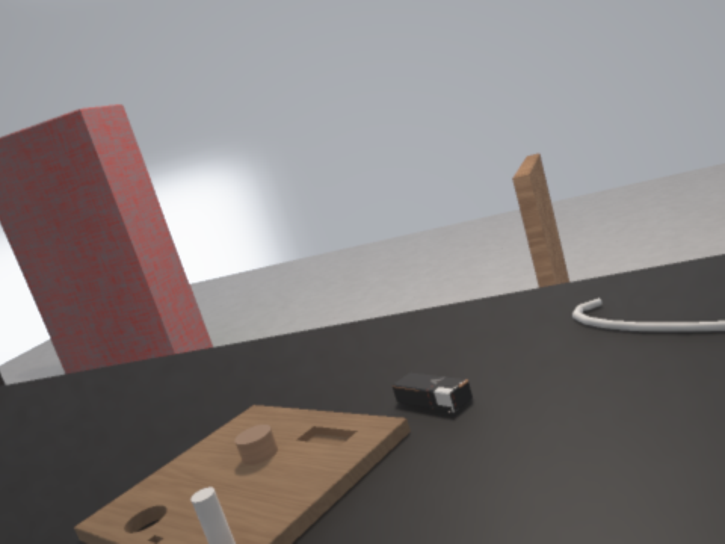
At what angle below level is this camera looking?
~12 degrees.

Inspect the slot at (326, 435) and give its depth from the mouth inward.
~0.6 cm.

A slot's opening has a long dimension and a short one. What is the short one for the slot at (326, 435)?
~1.7 cm.

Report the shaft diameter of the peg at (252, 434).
~2.3 cm.

